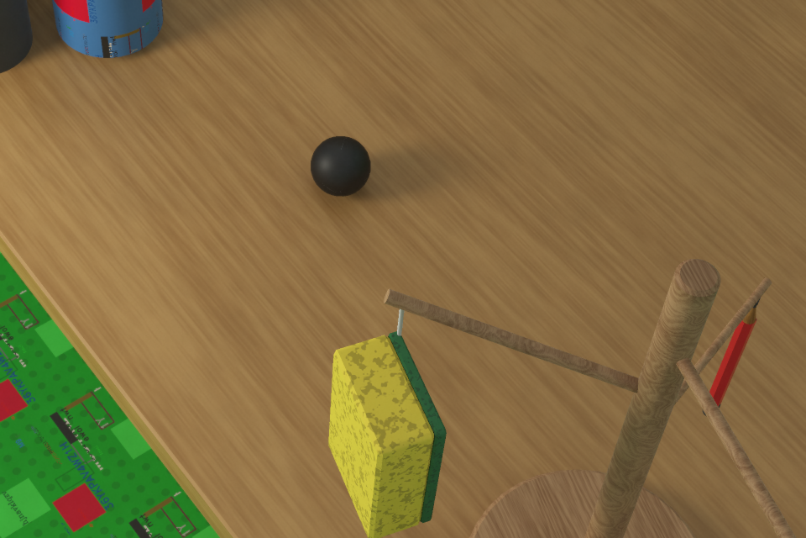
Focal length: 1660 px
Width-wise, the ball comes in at 1.6 inches.
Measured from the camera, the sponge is 31.1 inches away.
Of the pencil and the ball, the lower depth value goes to the pencil.
